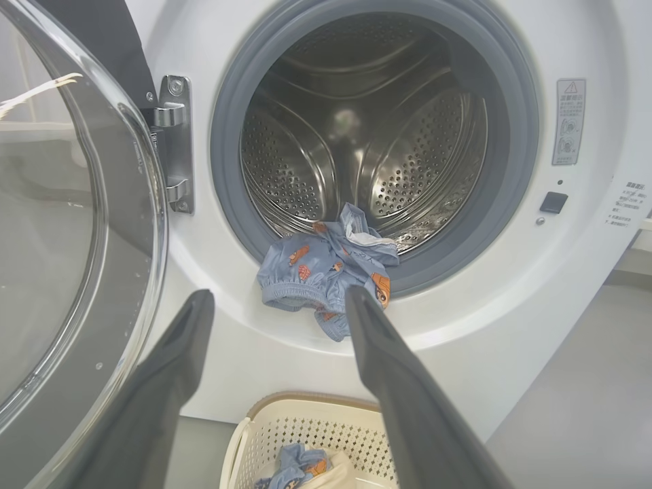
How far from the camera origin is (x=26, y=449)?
0.172m

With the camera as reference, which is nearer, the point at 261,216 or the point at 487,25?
the point at 487,25

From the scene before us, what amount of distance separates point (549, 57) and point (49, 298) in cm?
47.6

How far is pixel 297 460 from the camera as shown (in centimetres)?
49.0

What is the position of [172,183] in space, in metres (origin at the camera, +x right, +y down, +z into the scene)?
(-0.168, -0.067, 0.351)

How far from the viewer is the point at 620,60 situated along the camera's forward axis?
1.031 feet

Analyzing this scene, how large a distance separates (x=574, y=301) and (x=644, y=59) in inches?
10.27

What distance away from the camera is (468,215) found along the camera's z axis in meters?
0.417

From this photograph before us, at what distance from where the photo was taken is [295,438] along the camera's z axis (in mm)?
511

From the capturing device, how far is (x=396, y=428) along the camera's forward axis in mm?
68

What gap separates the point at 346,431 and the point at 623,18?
57.1cm

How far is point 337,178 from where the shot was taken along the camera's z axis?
71.2 cm

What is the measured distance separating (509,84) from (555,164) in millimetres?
101

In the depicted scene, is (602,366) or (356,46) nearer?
(356,46)

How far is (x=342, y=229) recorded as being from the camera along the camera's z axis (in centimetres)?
46.0

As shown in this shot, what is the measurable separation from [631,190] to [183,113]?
18.21 inches

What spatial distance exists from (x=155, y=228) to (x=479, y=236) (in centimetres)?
35.0

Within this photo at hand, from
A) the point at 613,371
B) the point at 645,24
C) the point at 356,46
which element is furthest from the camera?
the point at 613,371

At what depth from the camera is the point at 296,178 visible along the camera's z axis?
0.704 meters

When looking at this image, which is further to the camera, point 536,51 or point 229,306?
point 229,306

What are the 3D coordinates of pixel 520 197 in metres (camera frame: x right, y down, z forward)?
(0.210, -0.050, 0.385)

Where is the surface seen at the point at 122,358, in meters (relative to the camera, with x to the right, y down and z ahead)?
(-0.138, 0.078, 0.208)

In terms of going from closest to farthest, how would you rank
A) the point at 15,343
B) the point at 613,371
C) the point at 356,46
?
the point at 15,343 < the point at 356,46 < the point at 613,371
